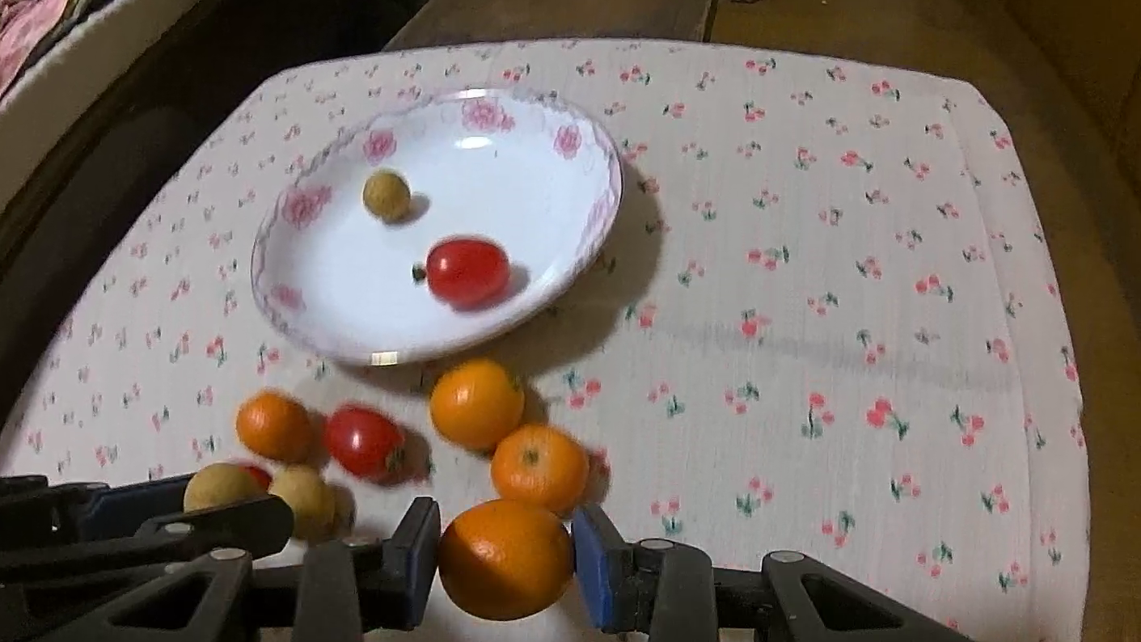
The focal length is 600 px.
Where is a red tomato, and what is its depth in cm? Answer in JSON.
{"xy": [365, 441], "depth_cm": 22.5}
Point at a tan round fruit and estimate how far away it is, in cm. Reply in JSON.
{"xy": [297, 485], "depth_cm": 22.3}
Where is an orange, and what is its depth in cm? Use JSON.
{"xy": [504, 555], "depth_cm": 12.7}
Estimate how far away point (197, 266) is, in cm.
34.5
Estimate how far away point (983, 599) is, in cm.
15.1
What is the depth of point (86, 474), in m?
0.280
